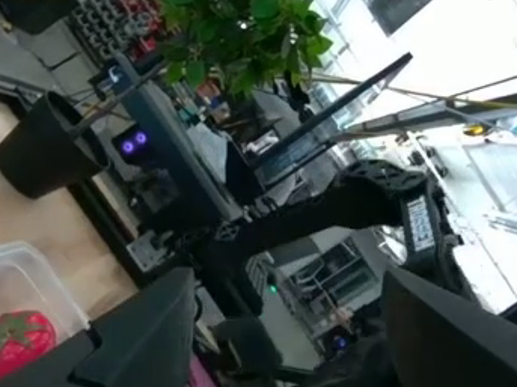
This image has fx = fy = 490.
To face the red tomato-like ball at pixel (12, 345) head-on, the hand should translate 7.3 inches to the left and 6.6 inches down.
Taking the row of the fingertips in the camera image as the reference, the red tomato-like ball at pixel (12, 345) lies below it.
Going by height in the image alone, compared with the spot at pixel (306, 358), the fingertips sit higher.
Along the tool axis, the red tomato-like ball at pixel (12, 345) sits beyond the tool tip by 8.1 inches.
